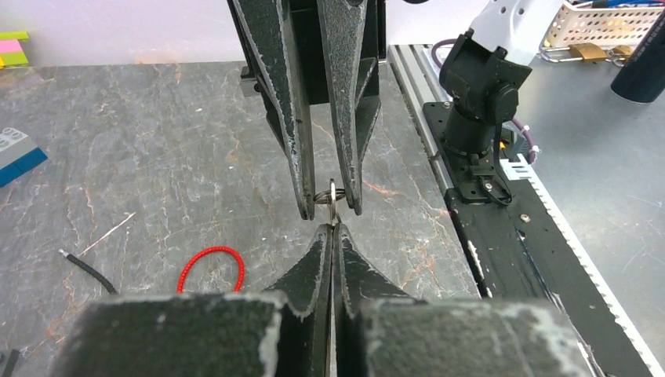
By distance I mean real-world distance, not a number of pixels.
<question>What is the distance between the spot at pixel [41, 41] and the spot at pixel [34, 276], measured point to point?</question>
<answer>0.502 m</answer>
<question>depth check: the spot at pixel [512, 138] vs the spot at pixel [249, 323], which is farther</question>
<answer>the spot at pixel [512, 138]</answer>
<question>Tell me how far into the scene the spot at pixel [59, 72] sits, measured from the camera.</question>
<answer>0.579 m</answer>
